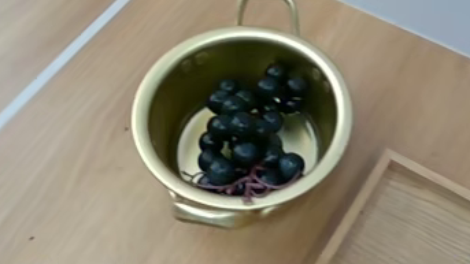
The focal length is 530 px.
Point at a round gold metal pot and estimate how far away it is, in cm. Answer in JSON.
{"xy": [170, 114], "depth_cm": 44.6}
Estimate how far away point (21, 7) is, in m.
0.552
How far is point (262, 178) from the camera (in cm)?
39.0
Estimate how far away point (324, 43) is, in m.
0.525
